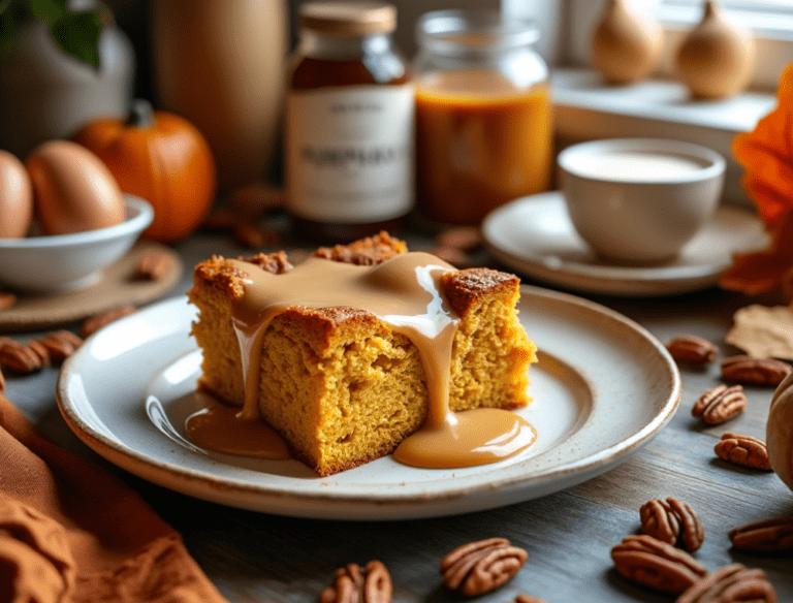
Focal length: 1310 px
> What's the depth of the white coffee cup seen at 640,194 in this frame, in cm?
64.6 cm.
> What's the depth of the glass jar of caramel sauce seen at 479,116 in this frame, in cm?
72.1 cm.
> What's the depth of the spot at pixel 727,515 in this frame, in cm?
49.4 cm.
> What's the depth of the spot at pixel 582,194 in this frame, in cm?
66.0 cm.
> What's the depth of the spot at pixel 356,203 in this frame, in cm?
72.9 cm.
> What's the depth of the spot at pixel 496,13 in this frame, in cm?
76.4 cm.
